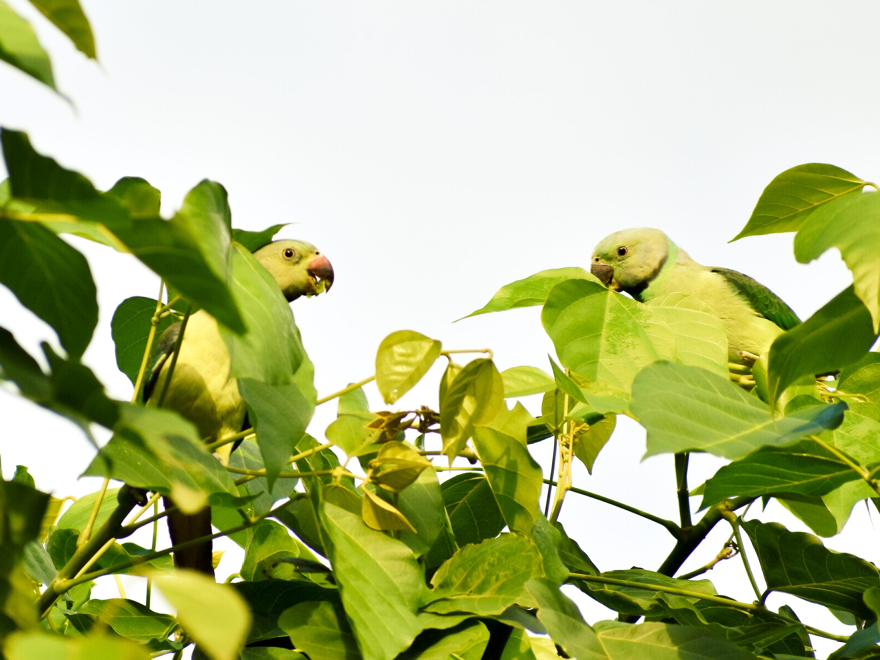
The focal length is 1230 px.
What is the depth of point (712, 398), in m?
0.518
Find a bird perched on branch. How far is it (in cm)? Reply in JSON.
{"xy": [215, 383], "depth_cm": 79.3}
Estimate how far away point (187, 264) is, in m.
0.424
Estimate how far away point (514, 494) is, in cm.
56.2
